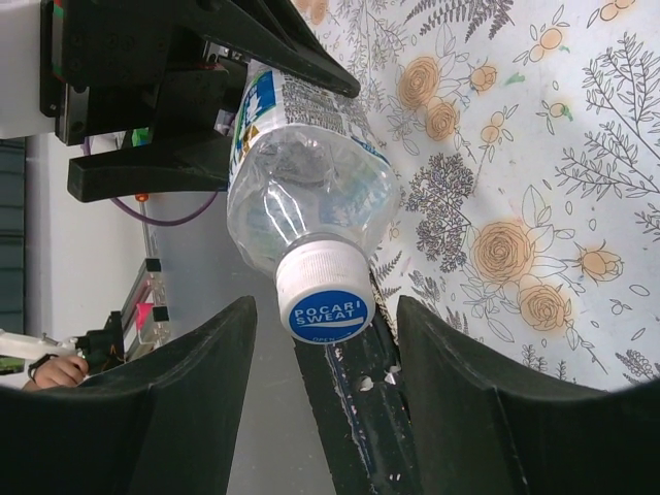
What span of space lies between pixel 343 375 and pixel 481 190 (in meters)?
0.208

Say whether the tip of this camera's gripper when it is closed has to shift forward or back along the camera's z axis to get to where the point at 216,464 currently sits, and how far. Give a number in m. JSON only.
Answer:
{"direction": "back", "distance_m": 0.051}

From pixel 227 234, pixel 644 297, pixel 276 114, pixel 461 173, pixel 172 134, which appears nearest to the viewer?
pixel 276 114

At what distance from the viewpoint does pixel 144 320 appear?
82.2cm

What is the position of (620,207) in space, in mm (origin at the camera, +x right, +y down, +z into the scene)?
(149, -23, 206)

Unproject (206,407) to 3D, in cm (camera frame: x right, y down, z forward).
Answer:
(-2.8, 3.5, 9.0)

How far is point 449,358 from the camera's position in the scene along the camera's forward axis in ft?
0.287

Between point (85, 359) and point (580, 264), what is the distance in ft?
3.307

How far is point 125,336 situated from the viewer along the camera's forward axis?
0.962 metres

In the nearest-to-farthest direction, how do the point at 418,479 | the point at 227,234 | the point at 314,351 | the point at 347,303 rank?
the point at 347,303
the point at 418,479
the point at 314,351
the point at 227,234

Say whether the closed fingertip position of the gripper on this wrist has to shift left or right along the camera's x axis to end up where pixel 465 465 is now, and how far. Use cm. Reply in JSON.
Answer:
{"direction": "right", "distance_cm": 2.6}

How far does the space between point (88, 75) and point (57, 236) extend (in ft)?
7.648

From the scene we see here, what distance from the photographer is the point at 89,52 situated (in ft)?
0.537

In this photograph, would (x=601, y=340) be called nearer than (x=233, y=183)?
No

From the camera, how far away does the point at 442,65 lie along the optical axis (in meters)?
0.292

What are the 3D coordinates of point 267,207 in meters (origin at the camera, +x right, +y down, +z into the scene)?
(-0.023, -0.016, 0.148)

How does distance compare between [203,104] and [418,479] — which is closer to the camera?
[203,104]

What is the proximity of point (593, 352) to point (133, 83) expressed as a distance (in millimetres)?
269

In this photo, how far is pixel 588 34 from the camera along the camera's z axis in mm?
219

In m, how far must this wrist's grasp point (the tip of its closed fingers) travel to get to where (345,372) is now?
0.242

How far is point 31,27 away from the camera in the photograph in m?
0.155

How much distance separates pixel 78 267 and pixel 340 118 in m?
2.340

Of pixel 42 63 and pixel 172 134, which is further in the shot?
pixel 172 134

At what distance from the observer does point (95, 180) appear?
191mm

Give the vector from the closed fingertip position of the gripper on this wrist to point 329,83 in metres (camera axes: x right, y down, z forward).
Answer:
(0.001, -0.100, 0.045)

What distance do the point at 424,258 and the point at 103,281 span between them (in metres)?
2.234

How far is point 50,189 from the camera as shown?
2.134 meters
